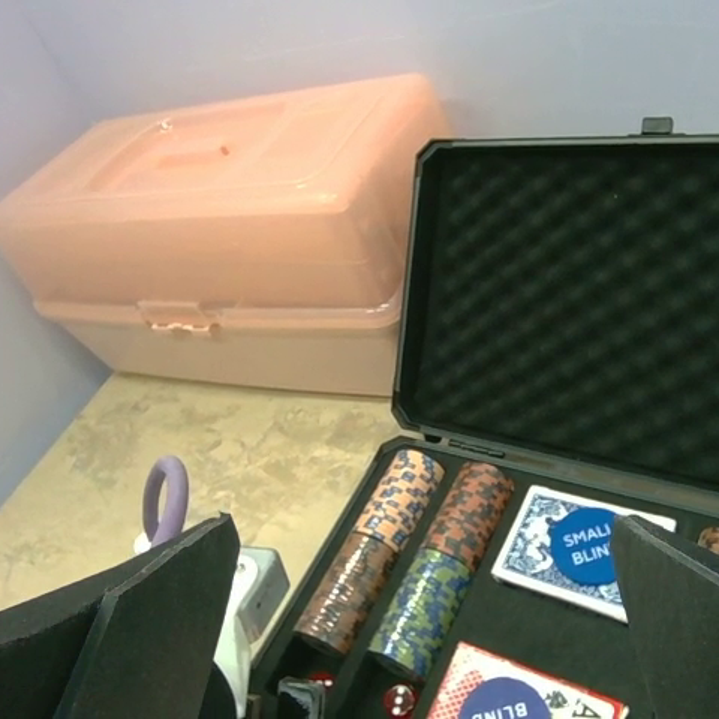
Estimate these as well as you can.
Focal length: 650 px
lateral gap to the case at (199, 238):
left by 6.9 inches
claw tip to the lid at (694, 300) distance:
12.1 inches
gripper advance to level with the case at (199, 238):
14.1 inches
